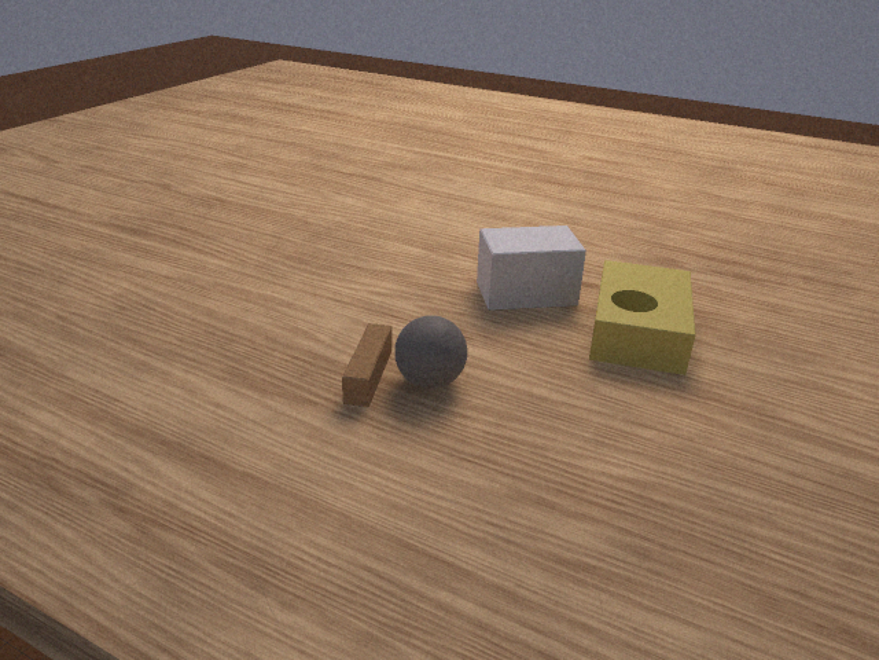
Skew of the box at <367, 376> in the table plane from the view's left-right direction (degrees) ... 81
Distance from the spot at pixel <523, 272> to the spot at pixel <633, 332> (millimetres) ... 86
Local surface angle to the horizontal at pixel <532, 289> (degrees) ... 90
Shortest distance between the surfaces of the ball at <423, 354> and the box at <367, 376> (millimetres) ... 8
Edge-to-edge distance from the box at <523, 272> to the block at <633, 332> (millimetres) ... 12
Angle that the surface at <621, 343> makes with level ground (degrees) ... 90
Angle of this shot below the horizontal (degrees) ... 31
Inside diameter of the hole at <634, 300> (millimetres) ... 28
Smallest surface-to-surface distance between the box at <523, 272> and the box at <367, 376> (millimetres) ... 79
